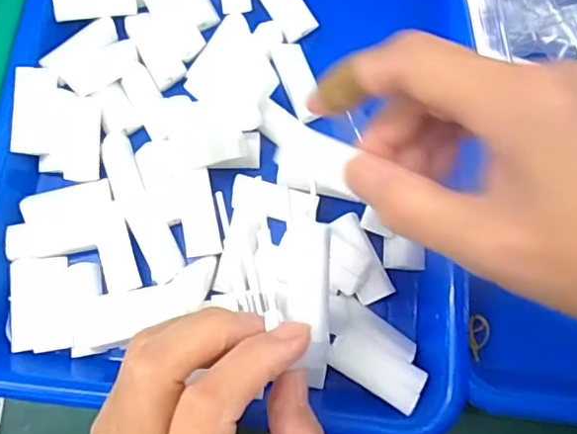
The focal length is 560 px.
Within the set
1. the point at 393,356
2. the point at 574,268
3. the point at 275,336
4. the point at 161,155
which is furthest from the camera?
the point at 161,155

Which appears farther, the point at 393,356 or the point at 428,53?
the point at 393,356

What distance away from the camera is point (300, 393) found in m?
0.221

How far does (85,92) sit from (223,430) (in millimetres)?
202

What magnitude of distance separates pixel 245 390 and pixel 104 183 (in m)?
0.163

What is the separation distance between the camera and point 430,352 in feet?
0.914

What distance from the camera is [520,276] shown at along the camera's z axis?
179 millimetres

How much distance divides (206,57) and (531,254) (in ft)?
0.698

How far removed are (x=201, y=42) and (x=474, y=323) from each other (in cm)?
21.5

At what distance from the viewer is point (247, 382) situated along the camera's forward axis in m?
0.189

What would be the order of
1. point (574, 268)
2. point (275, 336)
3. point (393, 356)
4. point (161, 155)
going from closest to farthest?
point (574, 268) < point (275, 336) < point (393, 356) < point (161, 155)

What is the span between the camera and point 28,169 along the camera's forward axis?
29.9cm

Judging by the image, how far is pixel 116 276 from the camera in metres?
0.287

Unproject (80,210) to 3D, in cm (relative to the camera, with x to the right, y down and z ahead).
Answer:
(-11.2, -0.4, 29.5)

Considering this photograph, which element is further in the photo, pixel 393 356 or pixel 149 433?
pixel 393 356

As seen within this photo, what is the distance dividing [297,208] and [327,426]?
106mm

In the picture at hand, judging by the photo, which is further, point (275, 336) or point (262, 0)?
point (262, 0)

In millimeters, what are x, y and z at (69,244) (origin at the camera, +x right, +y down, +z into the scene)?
(-114, 14, 289)

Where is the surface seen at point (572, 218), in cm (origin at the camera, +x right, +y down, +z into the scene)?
(8.2, 0.0, 16.6)

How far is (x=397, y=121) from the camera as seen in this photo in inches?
8.58

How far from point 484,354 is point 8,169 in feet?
0.872

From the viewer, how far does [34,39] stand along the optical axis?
300 mm

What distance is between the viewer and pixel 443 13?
0.310 meters
